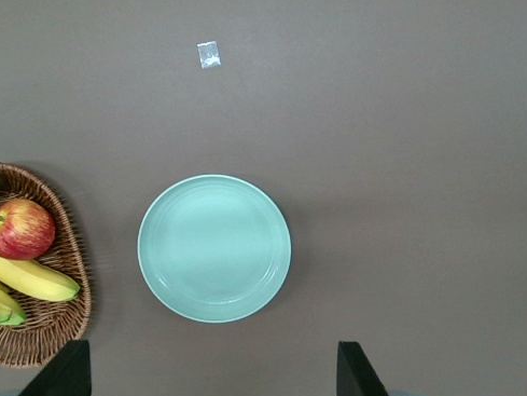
Does shifting the mint-green plate seen at x=212, y=239 leftward increase its distance from the gripper? Yes or no? -> yes
Does the gripper have to shift right to be in line with the red-yellow apple, which stays put? Yes or no? -> no
